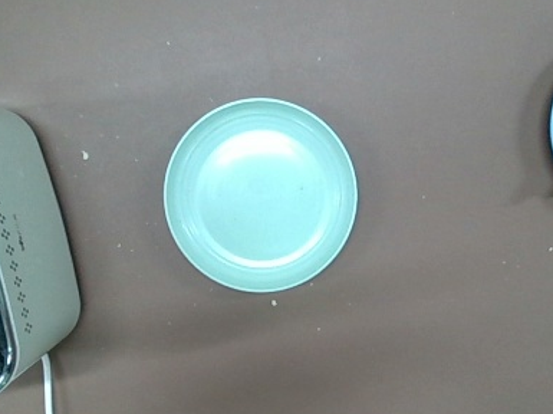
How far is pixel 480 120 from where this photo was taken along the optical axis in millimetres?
601

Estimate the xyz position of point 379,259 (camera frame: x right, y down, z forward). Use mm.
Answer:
(114, 58, 608)

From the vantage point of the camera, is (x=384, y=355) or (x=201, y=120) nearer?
(x=201, y=120)

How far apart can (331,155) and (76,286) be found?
0.991 ft

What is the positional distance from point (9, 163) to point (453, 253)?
0.45 meters

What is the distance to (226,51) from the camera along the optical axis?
58.9 centimetres

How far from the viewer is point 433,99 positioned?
0.60 m

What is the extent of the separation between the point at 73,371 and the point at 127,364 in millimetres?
60

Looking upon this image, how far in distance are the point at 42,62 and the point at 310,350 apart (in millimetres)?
415

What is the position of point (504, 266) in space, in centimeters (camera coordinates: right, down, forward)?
(25.5, 6.7, 61.2)

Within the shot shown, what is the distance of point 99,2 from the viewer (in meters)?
0.58

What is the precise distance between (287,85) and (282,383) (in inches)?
12.79

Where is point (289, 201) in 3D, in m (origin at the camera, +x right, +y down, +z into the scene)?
(0.014, -0.005, 0.593)

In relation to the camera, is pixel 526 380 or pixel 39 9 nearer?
pixel 39 9

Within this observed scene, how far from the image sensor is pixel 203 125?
57.2 centimetres

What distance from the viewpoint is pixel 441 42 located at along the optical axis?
0.59 meters

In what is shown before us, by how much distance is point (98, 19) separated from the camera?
0.58m

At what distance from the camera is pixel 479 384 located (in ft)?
2.04

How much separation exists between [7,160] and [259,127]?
0.24 m

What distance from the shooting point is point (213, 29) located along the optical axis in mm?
587

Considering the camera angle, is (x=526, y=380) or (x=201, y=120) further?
(x=526, y=380)
